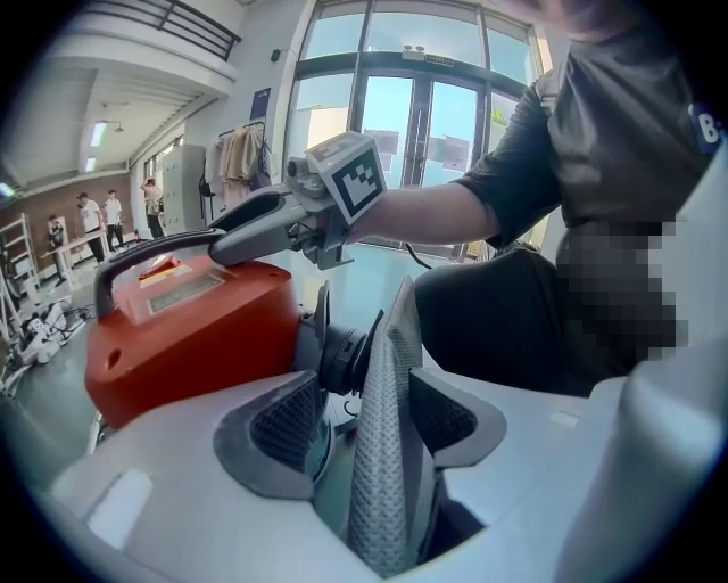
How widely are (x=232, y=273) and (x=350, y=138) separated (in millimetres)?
180

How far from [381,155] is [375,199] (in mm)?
2180

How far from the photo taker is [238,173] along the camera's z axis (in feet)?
4.544

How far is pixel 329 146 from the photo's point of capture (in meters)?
0.151

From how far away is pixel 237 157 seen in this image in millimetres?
1324

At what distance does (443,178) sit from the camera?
1728mm

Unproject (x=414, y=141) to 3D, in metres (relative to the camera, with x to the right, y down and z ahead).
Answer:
(0.577, -1.720, 1.597)

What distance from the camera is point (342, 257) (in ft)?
0.844

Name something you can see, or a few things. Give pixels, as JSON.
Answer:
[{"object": "grey mesh dust bag", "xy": [381, 456]}, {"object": "black round inlet", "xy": [341, 359]}]

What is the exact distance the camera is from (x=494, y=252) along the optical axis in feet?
5.123

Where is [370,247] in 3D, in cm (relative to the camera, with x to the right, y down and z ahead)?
(6.5, -51.7, 209.2)

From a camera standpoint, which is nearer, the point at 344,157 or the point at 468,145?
the point at 344,157

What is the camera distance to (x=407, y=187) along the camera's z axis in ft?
6.031

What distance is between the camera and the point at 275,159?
1.559 metres

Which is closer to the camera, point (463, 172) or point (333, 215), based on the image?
point (333, 215)

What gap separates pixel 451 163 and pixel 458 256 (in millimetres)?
1165

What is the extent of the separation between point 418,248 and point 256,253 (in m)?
2.217
